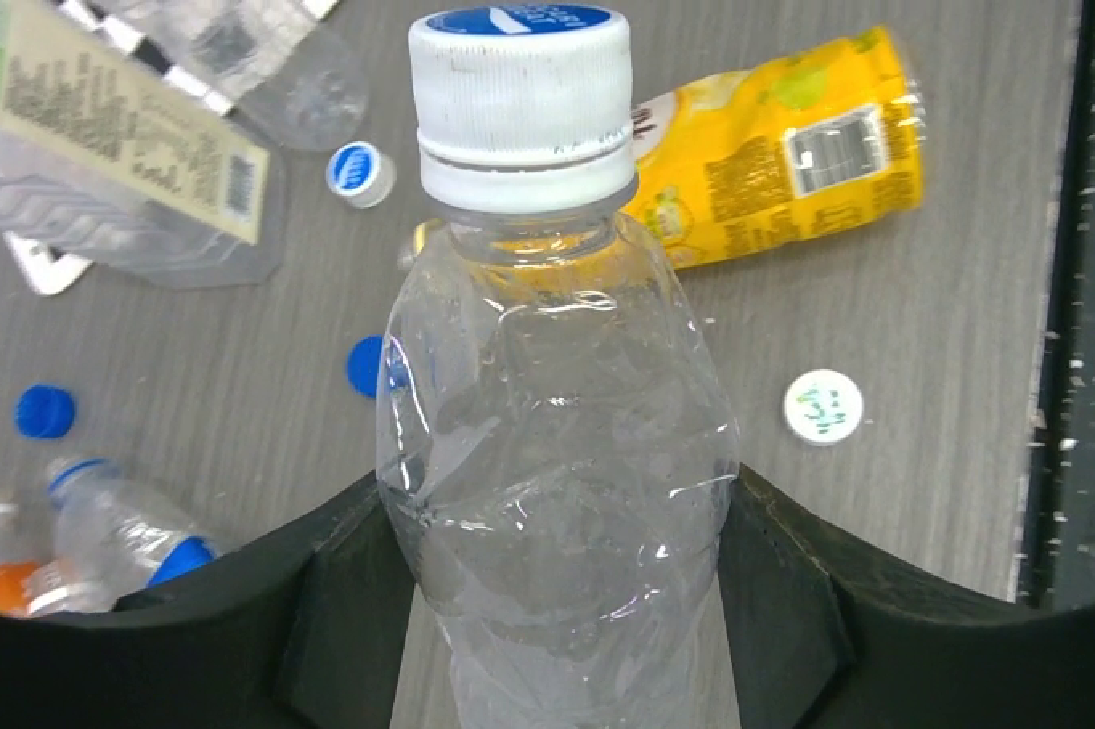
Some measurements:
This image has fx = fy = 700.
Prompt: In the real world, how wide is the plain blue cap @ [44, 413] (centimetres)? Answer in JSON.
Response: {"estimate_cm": 3.2}

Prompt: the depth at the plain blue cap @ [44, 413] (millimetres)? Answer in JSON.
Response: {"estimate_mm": 389}

